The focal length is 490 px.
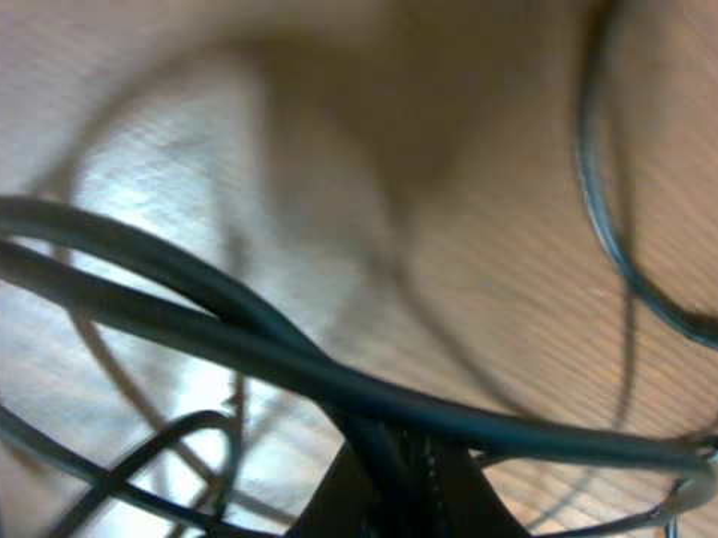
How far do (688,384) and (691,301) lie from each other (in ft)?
0.125

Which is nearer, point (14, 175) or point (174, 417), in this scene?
point (14, 175)

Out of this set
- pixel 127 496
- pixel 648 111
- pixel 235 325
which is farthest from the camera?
pixel 127 496

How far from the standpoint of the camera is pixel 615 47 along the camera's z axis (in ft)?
0.422

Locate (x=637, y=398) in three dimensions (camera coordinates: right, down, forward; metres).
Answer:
(0.107, 0.050, 0.177)

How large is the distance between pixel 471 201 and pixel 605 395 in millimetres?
96

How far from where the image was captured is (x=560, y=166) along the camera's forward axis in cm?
13.9

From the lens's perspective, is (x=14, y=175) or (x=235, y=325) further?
(x=14, y=175)

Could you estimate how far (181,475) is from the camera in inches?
6.26

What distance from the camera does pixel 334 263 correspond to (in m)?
0.140

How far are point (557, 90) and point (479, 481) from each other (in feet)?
0.361

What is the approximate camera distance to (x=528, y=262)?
0.489 feet

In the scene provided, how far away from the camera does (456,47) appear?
0.123 metres

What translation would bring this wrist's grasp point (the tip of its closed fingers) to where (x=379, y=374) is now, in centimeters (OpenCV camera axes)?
(0.0, 0.0, 6.1)

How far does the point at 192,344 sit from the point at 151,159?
0.218 ft

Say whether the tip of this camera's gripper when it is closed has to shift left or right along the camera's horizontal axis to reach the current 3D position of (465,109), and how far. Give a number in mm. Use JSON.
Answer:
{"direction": "right", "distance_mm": 22}

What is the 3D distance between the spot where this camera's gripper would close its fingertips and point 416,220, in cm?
6.6

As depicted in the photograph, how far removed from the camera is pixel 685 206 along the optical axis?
0.150 m

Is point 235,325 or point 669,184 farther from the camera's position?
point 669,184

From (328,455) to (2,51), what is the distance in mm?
139

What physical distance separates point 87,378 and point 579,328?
15.3cm

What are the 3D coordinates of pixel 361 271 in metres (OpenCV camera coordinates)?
(0.001, 0.001, 0.142)

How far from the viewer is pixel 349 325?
148 millimetres

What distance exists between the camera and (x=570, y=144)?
137mm

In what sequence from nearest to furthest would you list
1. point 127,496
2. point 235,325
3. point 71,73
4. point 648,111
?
point 235,325, point 71,73, point 648,111, point 127,496

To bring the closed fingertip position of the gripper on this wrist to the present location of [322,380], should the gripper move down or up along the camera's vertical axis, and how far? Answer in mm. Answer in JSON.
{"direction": "up", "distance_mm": 17}

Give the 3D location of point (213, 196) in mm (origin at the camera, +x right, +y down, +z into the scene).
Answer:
(-37, -19, 129)
